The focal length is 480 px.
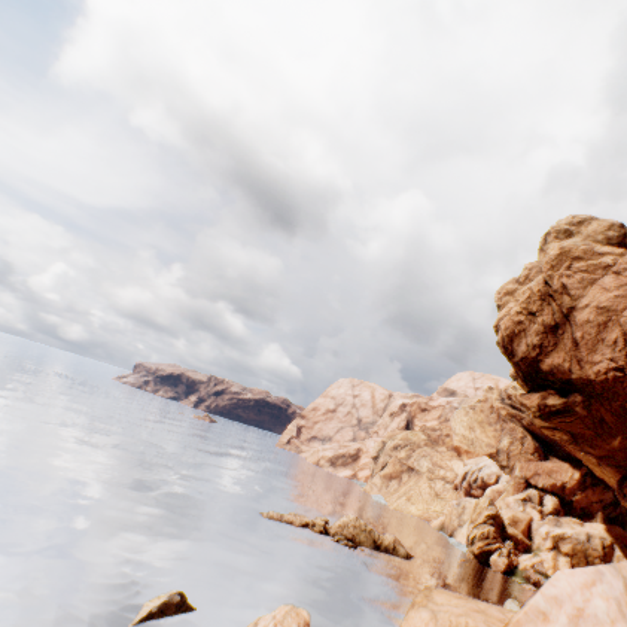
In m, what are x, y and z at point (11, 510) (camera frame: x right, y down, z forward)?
(-20.00, 13.32, 33.05)

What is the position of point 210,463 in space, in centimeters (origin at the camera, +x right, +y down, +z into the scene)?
(-1568, 2383, 7477)

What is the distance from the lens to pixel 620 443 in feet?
118

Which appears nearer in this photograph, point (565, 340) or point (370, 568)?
point (565, 340)

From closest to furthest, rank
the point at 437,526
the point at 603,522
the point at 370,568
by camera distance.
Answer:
1. the point at 370,568
2. the point at 603,522
3. the point at 437,526

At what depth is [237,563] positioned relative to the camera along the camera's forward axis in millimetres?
34490

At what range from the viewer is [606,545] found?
187 ft

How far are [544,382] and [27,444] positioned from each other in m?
52.7

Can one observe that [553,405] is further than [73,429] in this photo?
No

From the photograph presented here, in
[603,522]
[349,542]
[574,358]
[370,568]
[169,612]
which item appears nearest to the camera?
[169,612]

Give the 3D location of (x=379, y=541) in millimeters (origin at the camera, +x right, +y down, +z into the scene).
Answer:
(7282, 25009, 49948)

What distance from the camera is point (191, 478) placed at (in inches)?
2344

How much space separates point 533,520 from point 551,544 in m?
4.79

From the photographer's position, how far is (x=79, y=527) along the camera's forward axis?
33059mm

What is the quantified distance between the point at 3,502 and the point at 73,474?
12437mm

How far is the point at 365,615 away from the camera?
3110cm

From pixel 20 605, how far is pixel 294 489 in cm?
5516

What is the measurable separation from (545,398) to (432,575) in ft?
73.6

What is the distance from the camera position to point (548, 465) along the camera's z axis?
70.2 meters

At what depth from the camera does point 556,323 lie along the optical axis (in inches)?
1500

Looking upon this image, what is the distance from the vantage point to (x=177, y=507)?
148ft

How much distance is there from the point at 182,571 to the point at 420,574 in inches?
1033

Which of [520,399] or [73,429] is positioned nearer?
[520,399]
